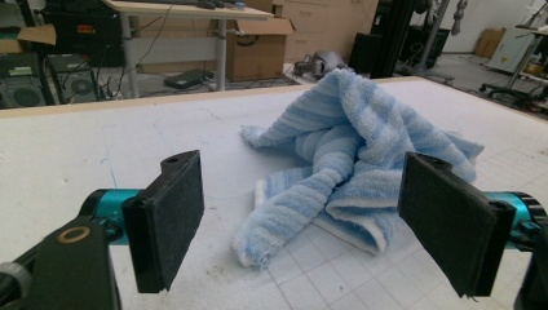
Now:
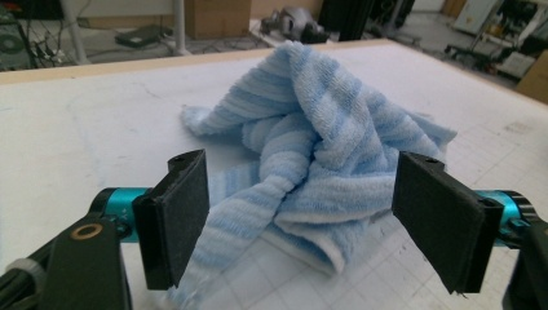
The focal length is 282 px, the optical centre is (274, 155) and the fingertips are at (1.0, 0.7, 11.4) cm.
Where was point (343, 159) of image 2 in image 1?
[383, 156]
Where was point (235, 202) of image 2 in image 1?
[297, 186]
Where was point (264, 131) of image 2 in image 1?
[314, 140]
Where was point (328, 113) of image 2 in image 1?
[370, 120]
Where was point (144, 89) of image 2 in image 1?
[209, 114]
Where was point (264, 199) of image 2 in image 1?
[320, 185]
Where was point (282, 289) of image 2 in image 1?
[334, 261]
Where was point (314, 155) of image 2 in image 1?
[358, 156]
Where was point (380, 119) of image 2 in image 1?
[412, 129]
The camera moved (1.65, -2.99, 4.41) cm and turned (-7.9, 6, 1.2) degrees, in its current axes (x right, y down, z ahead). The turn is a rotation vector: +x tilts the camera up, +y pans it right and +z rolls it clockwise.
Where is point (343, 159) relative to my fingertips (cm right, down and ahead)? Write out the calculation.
Match in image 1: (383, 156)
Lens distortion: small
With the camera's turn undone = (383, 156) rotated by (7.9, -6, -1.2) degrees = (351, 116)
Parallax in y = 116 − 159 = -43 px
Pixels from centre = 116 − 155 = -39 px
Depth = (focal length × move down − pixels from centre × move ahead) ÷ parallax = (282 × (-2.99) − (-39) × 4.41) ÷ (-43) = (-843.18 − (-171.99)) ÷ (-43) = -671.19 ÷ (-43) = 15.6 cm
Right of the camera = (x − centre x) × depth ÷ focal length = (343 − 274) × 15.6 ÷ 282 = 3.8 cm
Down from the camera = (y − centre y) × depth ÷ focal length = (159 − 155) × 15.6 ÷ 282 = 0.2 cm
Offset = (right, down, depth) − fingertips = (3.8, 0.2, 15.6) − (1.0, 0.7, 11.4) = (2.8, -0.5, 4.2) cm
Between the fingers? no
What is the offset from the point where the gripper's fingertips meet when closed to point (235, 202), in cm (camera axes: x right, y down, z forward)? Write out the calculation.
Match in image 1: (297, 186)
Lens distortion: small
With the camera's turn undone = (297, 186) rotated by (7.9, -6, -1.2) degrees = (268, 147)
Parallax in y = 147 − 202 = -55 px
Pixels from centre = 147 − 155 = -8 px
Depth = (focal length × move down − pixels from centre × move ahead) ÷ parallax = (282 × (-2.99) − (-8) × 4.41) ÷ (-55) = (-843.18 − (-35.28)) ÷ (-55) = -807.9 ÷ (-55) = 14.7 cm
Right of the camera = (x − centre x) × depth ÷ focal length = (235 − 274) × 14.7 ÷ 282 = -2.0 cm
Down from the camera = (y − centre y) × depth ÷ focal length = (202 − 155) × 14.7 ÷ 282 = 2.4 cm
Offset = (right, down, depth) − fingertips = (-2.0, 2.4, 14.7) − (1.0, 0.7, 11.4) = (-3.0, 1.7, 3.3) cm
Between the fingers? no
